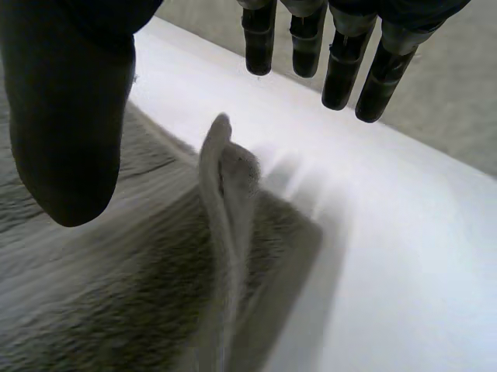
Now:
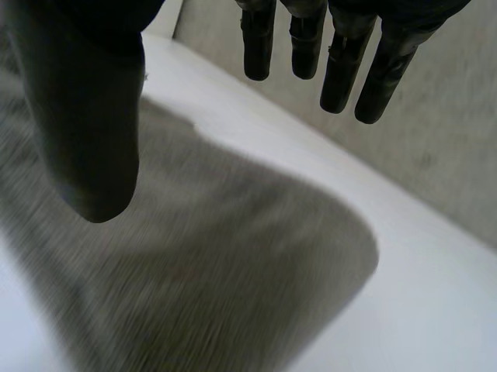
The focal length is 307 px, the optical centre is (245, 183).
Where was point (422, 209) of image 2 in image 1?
[288, 84]
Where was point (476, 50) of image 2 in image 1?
out of view
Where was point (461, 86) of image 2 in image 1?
out of view
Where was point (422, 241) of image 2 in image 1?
[274, 105]
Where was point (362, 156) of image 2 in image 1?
[227, 44]
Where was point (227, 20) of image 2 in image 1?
out of view
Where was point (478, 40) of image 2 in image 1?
out of view
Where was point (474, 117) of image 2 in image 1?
out of view
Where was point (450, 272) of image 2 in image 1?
[300, 127]
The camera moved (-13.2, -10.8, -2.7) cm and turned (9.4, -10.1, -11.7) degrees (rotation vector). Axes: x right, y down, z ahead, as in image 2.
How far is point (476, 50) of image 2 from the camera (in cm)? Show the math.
Match in image 1: out of view, so can't triangulate
Depth by eye ≈ 51.5 cm
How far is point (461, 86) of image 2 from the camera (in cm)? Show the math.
Match in image 1: out of view, so can't triangulate
Depth by eye ≈ 53.4 cm
